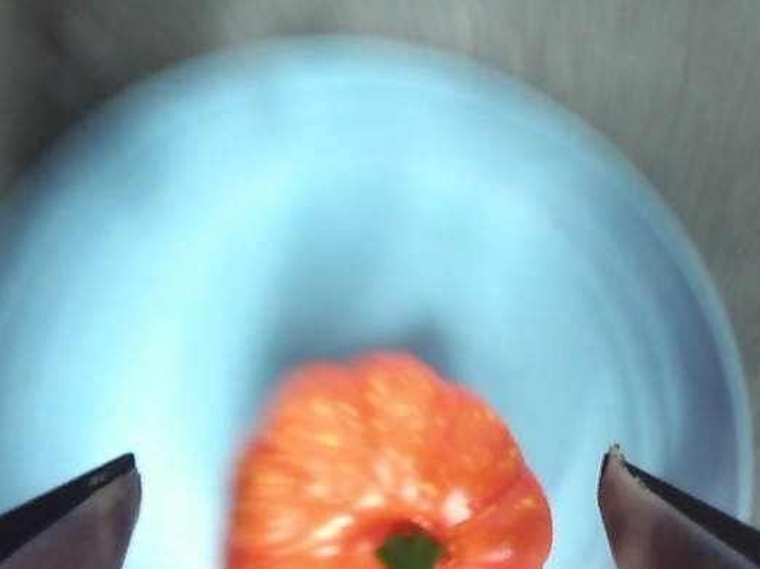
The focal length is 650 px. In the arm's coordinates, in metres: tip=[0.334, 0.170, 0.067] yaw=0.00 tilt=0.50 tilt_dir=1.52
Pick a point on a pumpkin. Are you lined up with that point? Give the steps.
Pumpkin: at (383, 507)
Going straight down, the gripper lands at: (371, 470)
Error right in the image ≈ 0.002 m
Error up in the image ≈ -0.007 m
Image right, in the arm's axes = (cos(yaw), sin(yaw)) = (cos(0.00), sin(0.00)) = (1.000, 0.000)
Image up, in the arm's axes = (-sin(yaw), cos(yaw)) = (0.000, 1.000)
Move = error right × image right + error up × image up = 0.002 × (1.000, 0.000) + (-0.007) × (0.000, 1.000) = (0.002, -0.007) m
Goal = tip + move = (0.334, 0.170) + (0.002, -0.007) = (0.336, 0.163) m
Length of the move = √(0.002² + (-0.007)²) = 0.007 m
Lined up (within 0.02 m)? 0.007 < 0.02, so yes
